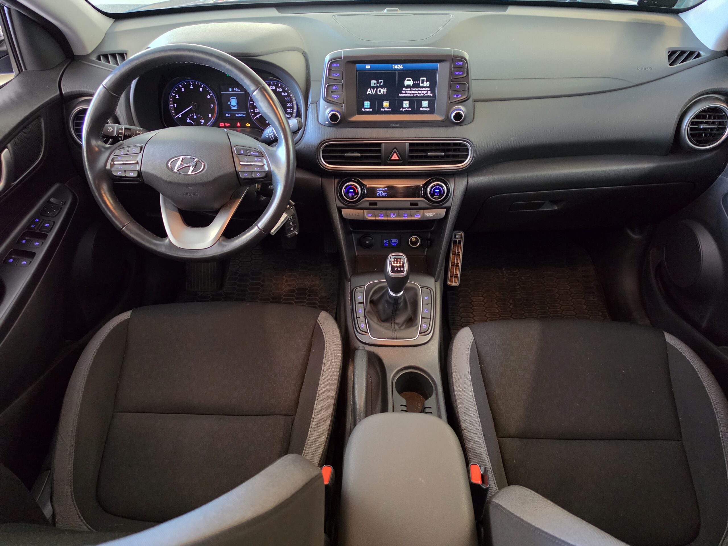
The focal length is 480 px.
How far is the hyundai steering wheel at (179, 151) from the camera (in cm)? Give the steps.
Opposite edges: (187, 44), (187, 260)
True span ~ 38.6 cm
Span in the image = 260 - 44 = 216 px
Depth = focal length * true span / span in the image = 480 * 38.6 / 216 = 85.8 cm
